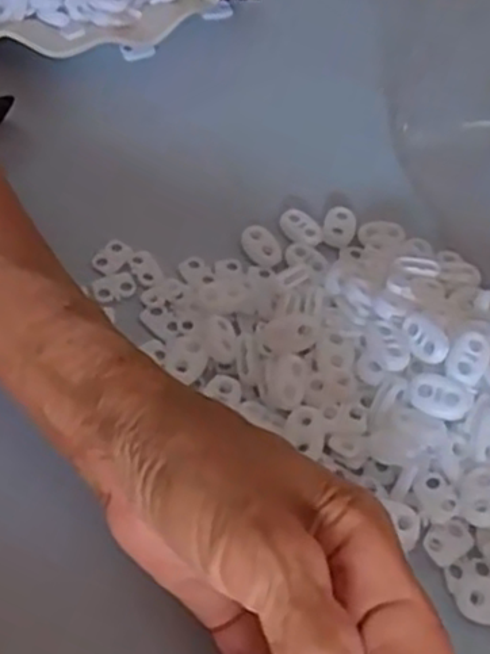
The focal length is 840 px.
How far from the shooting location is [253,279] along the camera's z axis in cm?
38.0

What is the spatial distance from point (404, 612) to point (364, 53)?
346 mm

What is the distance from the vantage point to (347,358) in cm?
33.5

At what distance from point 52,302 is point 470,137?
25.1 centimetres

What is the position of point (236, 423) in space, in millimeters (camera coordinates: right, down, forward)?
(-3, 29, 261)

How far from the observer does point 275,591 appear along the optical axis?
225 mm

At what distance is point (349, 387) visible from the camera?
334mm

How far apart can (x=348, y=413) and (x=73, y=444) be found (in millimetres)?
111

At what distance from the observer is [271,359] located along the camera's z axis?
34.4cm

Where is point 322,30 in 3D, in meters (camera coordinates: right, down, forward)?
(0.049, -0.187, 0.520)

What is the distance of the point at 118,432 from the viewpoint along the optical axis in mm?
258

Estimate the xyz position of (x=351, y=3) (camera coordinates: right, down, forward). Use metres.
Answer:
(0.069, -0.210, 0.534)

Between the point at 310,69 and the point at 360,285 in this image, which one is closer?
the point at 360,285

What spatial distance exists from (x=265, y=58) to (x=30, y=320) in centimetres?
27.1

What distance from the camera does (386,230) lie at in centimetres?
39.2

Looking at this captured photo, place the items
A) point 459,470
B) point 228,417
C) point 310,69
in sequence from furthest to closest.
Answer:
point 310,69
point 459,470
point 228,417

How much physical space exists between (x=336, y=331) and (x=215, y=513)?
123 mm

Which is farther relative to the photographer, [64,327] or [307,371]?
[307,371]

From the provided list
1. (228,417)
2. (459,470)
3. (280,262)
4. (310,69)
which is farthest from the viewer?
(310,69)

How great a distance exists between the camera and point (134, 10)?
1.450ft

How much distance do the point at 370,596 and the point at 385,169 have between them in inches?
9.28

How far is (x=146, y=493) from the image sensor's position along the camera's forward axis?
0.25 meters

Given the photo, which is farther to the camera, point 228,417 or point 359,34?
point 359,34
